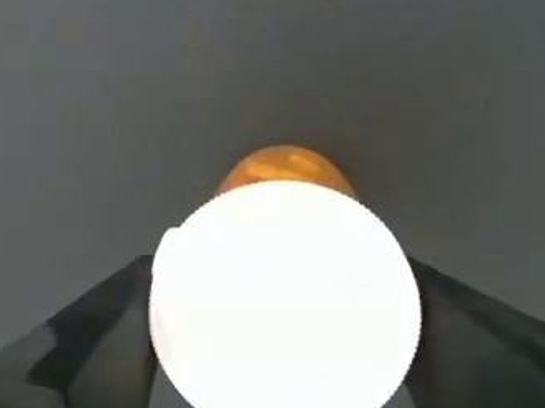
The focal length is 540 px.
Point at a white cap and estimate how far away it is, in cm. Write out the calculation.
Position in the image: (285, 313)
Edge pixels: (150, 310), (420, 310)
Size in the image = 420 - 150 = 270 px
Actual size ≈ 4.3 cm
Depth = focal length * actual size / size in the image = 540 * 4.3 / 270 = 8.6 cm
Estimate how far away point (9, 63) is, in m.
0.146
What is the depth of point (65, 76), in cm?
14.6
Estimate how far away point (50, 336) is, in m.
0.070
